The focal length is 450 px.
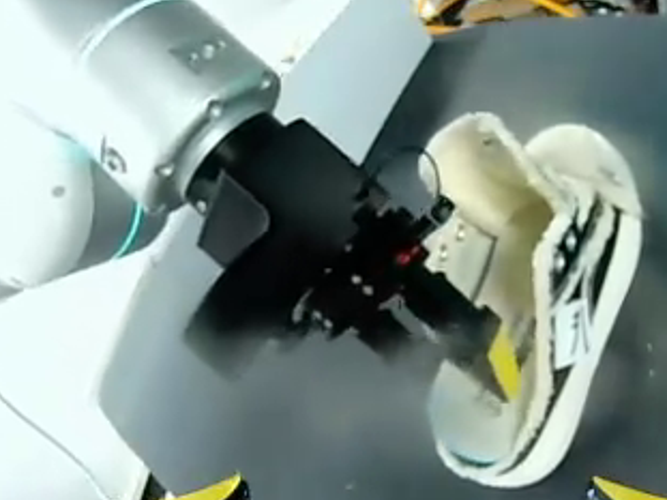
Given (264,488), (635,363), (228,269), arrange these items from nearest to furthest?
(228,269), (635,363), (264,488)

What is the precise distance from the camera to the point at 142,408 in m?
0.553

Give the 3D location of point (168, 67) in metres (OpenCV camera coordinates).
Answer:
(-0.077, -0.084, 0.185)

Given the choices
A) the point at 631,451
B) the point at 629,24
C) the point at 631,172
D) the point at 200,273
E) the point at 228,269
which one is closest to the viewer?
the point at 228,269

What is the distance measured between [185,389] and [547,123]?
0.486 meters

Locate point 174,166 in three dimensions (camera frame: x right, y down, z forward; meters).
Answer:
(-0.073, -0.039, 0.196)

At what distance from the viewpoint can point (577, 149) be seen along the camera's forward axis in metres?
0.253

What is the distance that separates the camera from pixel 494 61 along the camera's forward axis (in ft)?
1.593

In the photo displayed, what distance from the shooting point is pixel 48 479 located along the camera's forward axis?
1.294 meters

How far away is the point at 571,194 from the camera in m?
0.224

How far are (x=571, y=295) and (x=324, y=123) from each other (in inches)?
13.19

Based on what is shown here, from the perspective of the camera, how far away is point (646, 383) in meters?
0.214

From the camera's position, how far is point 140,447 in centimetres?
51.7

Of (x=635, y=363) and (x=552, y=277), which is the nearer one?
(x=552, y=277)

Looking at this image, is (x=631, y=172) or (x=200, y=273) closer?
(x=631, y=172)

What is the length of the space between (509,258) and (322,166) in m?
0.133

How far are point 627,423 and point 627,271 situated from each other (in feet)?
0.322

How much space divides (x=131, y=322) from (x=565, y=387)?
0.687 metres

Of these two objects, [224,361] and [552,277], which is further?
[552,277]

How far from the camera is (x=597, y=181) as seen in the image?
0.787ft

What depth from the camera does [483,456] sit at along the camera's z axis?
21.0 centimetres

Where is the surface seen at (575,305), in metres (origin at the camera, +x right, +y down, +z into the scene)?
(0.127, 0.027, 0.212)

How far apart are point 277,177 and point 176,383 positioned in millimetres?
417
